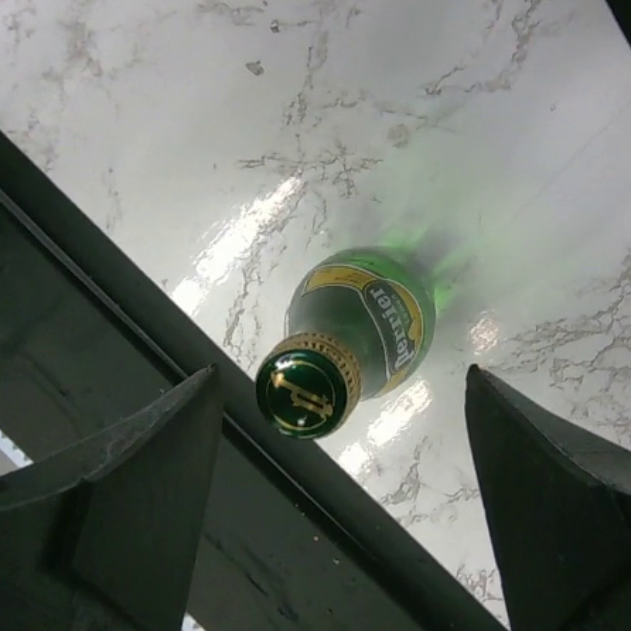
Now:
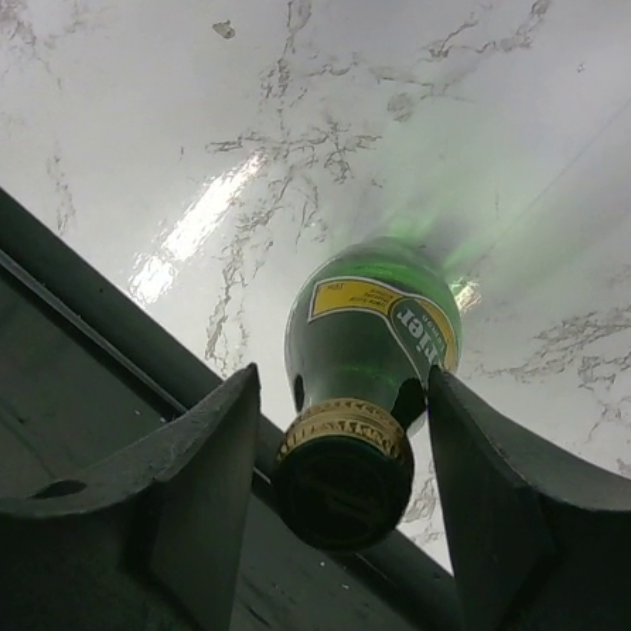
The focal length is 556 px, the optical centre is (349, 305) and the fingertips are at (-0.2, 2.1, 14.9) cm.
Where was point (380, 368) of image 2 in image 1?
[348, 323]
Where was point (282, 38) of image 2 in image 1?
[302, 76]
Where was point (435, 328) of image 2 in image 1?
[402, 305]
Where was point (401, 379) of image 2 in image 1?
[367, 336]
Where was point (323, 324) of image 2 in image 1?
[311, 296]
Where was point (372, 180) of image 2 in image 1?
[373, 196]
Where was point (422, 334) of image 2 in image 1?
[388, 307]
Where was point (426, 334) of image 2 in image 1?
[393, 308]
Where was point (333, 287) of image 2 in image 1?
[323, 271]
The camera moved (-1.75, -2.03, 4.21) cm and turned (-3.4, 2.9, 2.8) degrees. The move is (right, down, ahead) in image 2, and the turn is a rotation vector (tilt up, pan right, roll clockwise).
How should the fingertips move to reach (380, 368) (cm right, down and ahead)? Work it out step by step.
In image 1: (348, 323)
Lens distortion: small
With the camera's turn undone = (348, 323) rotated by (3.4, -2.9, -2.8) degrees = (320, 291)
Shift in y = 291 - 368 = -77 px
Pixels from centre = 291 - 305 = -14 px
Depth = (focal length × move down - pixels from centre × move ahead) / shift = (556 × (-2.03) - (-14) × 4.21) / (-77) = (-1128.68 - (-58.94)) / (-77) = -1069.74 / (-77) = 13.9 cm
Right of the camera = (x - centre x) × depth / focal length = (380 - 349) × 13.9 / 556 = 0.8 cm
Down from the camera = (y - centre y) × depth / focal length = (368 - 305) × 13.9 / 556 = 1.6 cm
Offset = (right, down, depth) - fingertips = (0.8, 1.6, 13.9) - (-0.2, 2.1, 14.9) = (1.0, -0.5, -1.0) cm
Would the fingertips close on that exact spot? maybe
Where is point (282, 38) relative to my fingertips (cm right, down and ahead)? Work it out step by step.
In image 1: (302, 76)
Lens distortion: small
With the camera's turn undone = (302, 76) rotated by (3.4, -2.9, -2.8) degrees = (260, 38)
Shift in x = 260 - 282 = -22 px
Pixels from centre = 260 - 349 = -89 px
Depth = (focal length × move right - pixels from centre × move ahead) / shift = (556 × (-1.75) - (-89) × 4.21) / (-22) = (-973 - (-374.69)) / (-22) = -598.31 / (-22) = 27.2 cm
Right of the camera = (x - centre x) × depth / focal length = (282 - 349) × 27.2 / 556 = -3.3 cm
Down from the camera = (y - centre y) × depth / focal length = (38 - 305) × 27.2 / 556 = -13.1 cm
Offset = (right, down, depth) - fingertips = (-3.3, -13.1, 27.2) - (-0.2, 2.1, 14.9) = (-3.1, -15.2, 12.3) cm
Would the fingertips close on that exact spot? no
